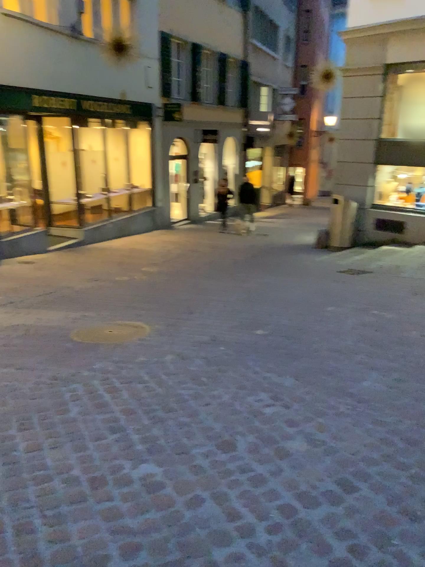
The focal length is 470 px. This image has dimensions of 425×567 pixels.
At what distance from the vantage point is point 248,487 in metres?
2.00

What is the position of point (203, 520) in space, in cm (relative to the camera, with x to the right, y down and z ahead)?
(-3, 93, 180)

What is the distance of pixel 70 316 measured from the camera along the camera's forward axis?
4.60m

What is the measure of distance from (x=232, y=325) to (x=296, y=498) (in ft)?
7.61

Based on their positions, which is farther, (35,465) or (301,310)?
(301,310)

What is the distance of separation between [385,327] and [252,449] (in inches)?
92.3

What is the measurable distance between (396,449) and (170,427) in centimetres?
114

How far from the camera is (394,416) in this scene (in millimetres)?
2611

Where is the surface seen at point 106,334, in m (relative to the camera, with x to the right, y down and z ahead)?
(-0.90, 0.49, 4.02)

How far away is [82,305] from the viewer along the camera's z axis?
4996mm

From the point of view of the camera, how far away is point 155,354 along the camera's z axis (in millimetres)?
3525

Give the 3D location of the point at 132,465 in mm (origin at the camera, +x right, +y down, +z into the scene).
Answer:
(-360, 859, 2146)

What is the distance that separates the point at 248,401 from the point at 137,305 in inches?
95.0

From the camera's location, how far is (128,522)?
1786 millimetres

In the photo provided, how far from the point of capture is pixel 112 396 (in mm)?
2822

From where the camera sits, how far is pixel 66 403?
2.72 meters

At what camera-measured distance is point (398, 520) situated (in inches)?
71.7

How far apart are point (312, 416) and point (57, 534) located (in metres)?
1.44

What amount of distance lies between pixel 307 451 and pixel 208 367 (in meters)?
1.14
